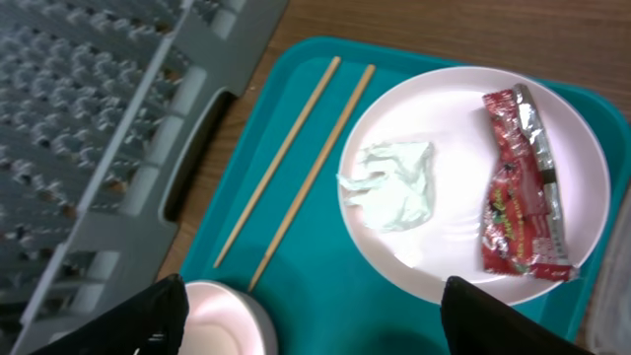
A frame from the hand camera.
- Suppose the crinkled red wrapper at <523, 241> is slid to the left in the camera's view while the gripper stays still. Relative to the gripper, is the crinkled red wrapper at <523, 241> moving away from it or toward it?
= toward it
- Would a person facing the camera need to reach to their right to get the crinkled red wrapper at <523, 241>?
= no
